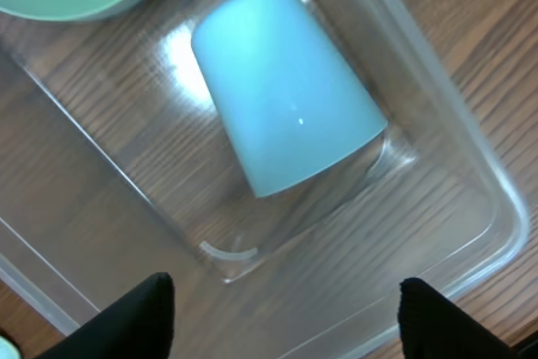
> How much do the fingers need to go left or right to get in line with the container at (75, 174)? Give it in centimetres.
Taken left-right from the claw, the container at (75, 174) is located 14 cm to the left.
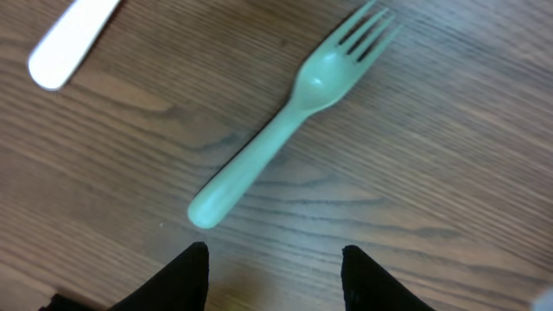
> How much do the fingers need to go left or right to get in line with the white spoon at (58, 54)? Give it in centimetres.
Taken left-right from the claw, the white spoon at (58, 54) is located 12 cm to the left.
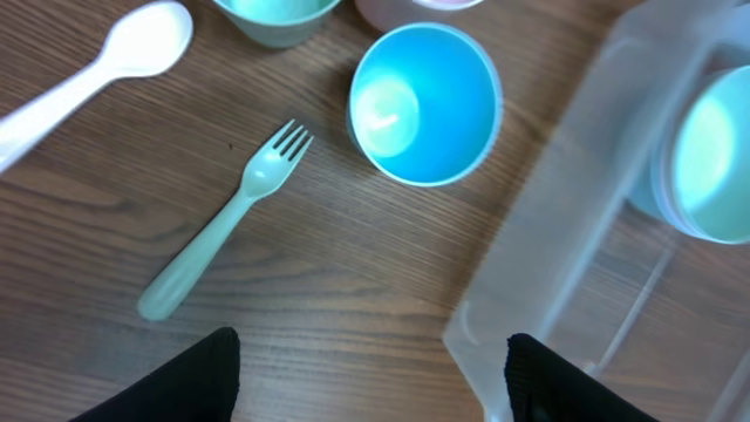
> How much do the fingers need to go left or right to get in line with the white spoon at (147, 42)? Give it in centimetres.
Taken left-right from the claw, the white spoon at (147, 42) is located 13 cm to the left.
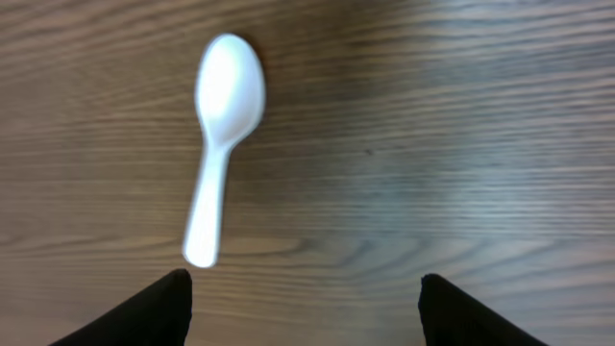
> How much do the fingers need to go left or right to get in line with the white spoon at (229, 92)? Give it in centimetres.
Taken left-right from the claw, the white spoon at (229, 92) is located 4 cm to the left.
